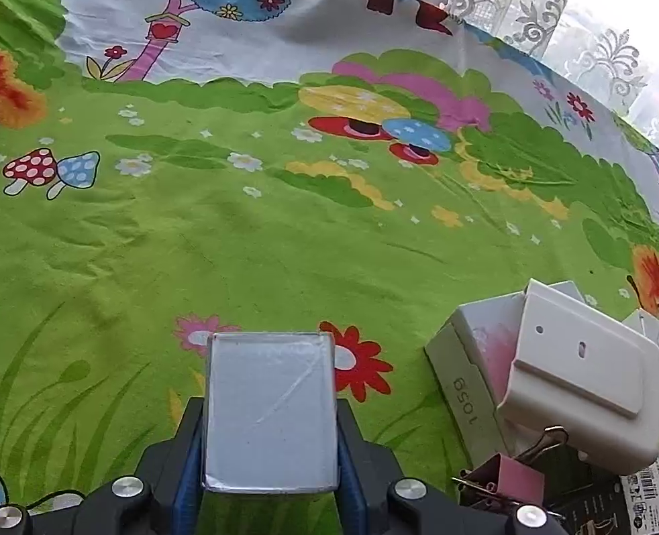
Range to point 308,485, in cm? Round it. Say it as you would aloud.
Nine centimetres
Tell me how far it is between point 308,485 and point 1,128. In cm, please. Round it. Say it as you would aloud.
Twenty-seven centimetres
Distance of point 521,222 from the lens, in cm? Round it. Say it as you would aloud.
Twenty-seven centimetres
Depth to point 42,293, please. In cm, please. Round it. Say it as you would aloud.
Fifteen centimetres
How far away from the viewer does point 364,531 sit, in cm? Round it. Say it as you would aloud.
Six centimetres
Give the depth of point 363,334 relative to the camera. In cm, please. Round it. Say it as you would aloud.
Eighteen centimetres
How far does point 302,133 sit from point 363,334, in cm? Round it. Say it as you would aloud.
Fifteen centimetres
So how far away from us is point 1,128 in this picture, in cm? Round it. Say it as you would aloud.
Nineteen centimetres
